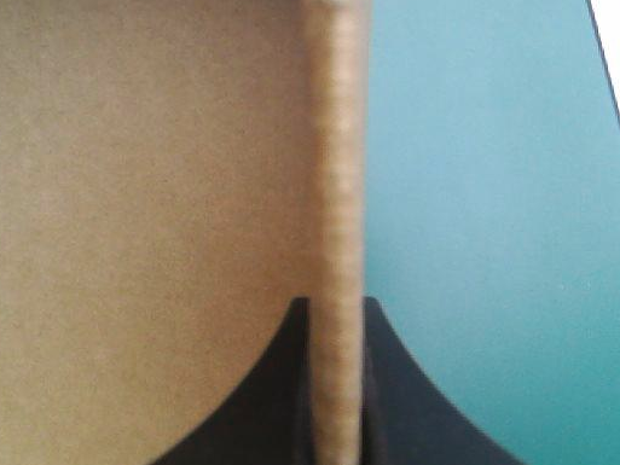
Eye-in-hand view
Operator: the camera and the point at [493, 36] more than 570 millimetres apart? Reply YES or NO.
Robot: NO
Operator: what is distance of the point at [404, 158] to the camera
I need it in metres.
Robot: Approx. 0.257 metres
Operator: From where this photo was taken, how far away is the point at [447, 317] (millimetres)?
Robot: Approx. 259 millimetres
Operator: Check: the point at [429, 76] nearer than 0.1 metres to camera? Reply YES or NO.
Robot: NO
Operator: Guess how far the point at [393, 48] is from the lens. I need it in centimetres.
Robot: Approx. 25.5 centimetres
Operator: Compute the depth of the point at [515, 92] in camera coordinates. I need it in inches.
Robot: Approx. 10.1 inches
